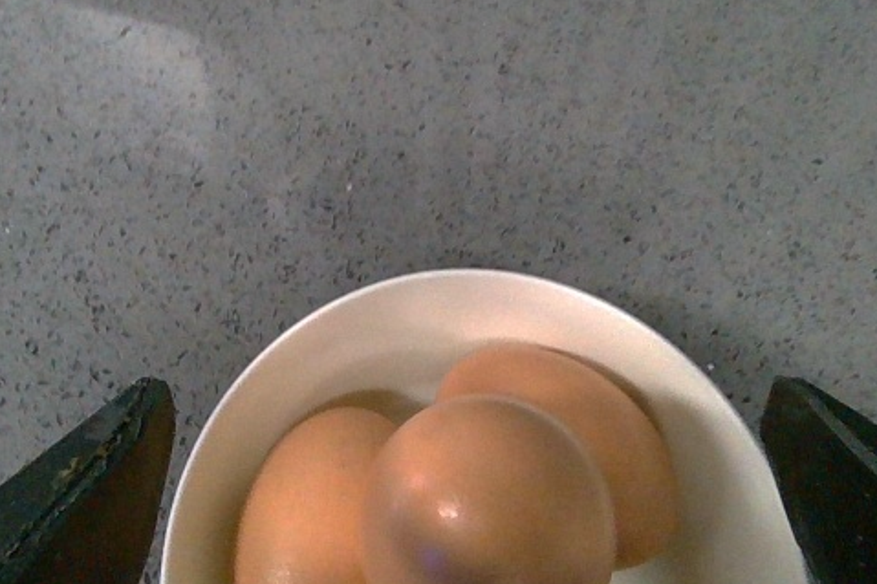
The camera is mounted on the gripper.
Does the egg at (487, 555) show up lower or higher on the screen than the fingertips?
lower

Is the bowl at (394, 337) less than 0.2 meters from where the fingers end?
yes

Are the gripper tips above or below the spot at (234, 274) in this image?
below

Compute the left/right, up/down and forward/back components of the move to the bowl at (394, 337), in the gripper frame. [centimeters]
left 0.8 centimeters, down 3.4 centimeters, forward 5.7 centimeters

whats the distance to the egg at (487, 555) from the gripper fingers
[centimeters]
2.4 centimeters

